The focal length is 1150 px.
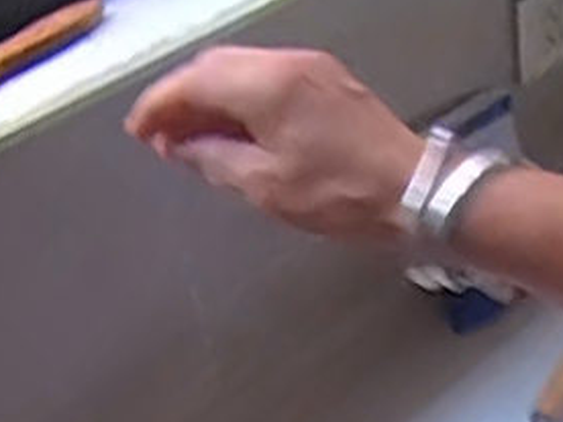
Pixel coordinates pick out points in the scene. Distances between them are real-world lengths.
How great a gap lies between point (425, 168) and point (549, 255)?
0.060m

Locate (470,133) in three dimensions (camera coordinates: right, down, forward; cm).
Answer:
(13.7, -5.6, 82.8)

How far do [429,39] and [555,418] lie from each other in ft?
0.886

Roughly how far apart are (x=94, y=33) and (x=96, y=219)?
0.126 meters

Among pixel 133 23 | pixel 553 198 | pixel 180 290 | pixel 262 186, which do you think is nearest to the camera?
pixel 553 198

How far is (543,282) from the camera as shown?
1.298 feet

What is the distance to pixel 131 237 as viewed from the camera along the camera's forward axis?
0.726 m

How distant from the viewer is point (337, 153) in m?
0.418

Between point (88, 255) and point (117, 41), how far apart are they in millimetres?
156

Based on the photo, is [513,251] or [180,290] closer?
[513,251]

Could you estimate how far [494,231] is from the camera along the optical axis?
0.399 m

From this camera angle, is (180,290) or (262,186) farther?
(180,290)

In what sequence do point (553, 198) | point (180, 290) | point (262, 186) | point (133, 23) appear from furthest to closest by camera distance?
point (180, 290) > point (133, 23) > point (262, 186) > point (553, 198)

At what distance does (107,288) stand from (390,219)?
36.5 cm

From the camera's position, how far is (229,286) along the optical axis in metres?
0.746

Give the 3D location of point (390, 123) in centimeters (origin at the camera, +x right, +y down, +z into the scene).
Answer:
(4.1, -3.3, 43.0)

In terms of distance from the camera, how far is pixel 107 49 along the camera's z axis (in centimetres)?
63.1

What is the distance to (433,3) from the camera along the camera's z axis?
785 millimetres

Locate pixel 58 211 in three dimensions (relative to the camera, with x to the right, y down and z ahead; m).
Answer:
(-0.138, 0.000, 0.716)

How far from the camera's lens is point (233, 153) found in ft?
1.484

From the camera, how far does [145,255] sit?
73.2 centimetres

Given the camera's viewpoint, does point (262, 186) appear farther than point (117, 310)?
No

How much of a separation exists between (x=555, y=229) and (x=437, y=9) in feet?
1.401
